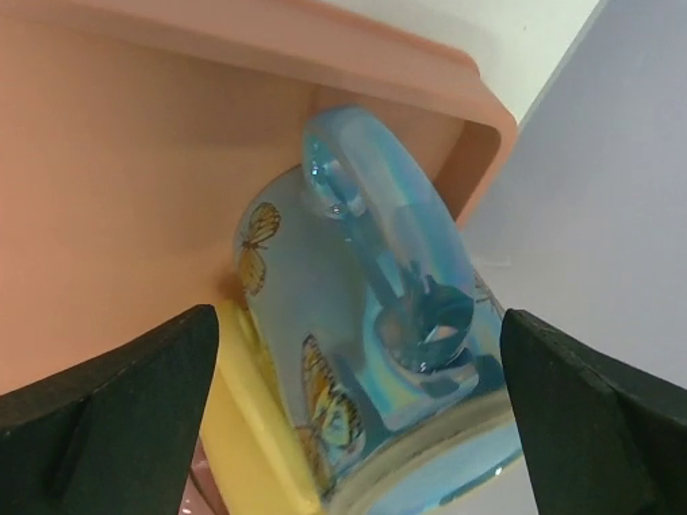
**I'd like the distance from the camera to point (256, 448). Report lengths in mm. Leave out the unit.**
216

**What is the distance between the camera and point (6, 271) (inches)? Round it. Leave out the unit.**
7

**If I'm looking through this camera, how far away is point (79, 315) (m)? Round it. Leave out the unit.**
0.21

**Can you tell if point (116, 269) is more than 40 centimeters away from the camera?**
No.

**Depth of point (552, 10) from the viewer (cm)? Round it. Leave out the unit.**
22

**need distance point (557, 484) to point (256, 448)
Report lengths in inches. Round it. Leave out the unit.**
6

